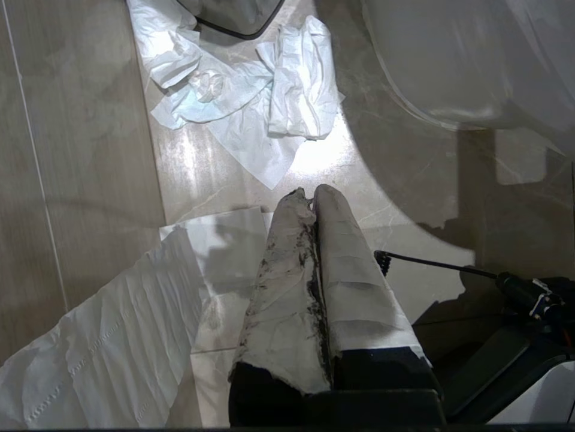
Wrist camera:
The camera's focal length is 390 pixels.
distance camera the surface at (135,126)
[a] 24.4 centimetres
[b] 11.1 centimetres
[c] 117.5 centimetres
[d] 53.6 centimetres
[d]
Determine whether the surface at (303,76) or the surface at (94,363) is closer to the camera.
[a] the surface at (303,76)
[b] the surface at (94,363)
[b]
Range to the surface at (378,175)?
[a] 94.9 centimetres
[b] 146.2 centimetres
[c] 61.6 centimetres
[d] 40.0 centimetres
[c]
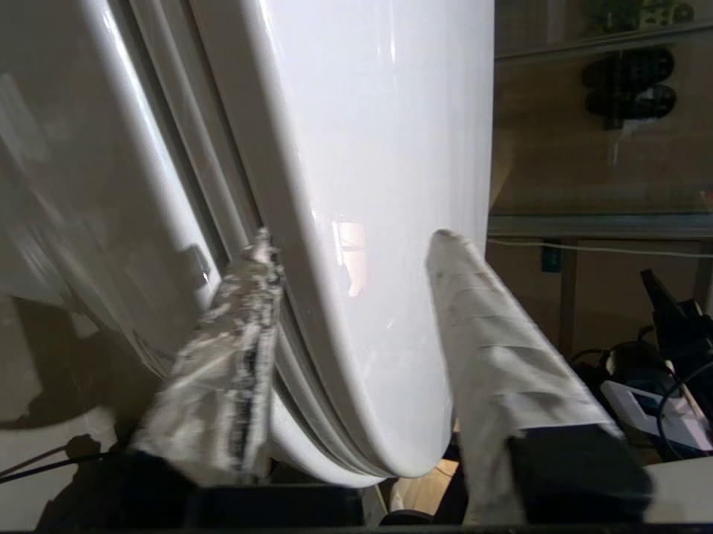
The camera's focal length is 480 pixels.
distance camera the surface at (572,243)
[a] 987.9 centimetres
[b] 525.0 centimetres
[c] 279.0 centimetres
[d] 148.3 centimetres
[d]
Determine whether the surface at (642,414) or the surface at (619,255) is closer to the camera.
[a] the surface at (619,255)
[b] the surface at (642,414)
[b]
Range to the surface at (137,394)?
[a] 33.1 centimetres
[b] 68.7 centimetres
[b]
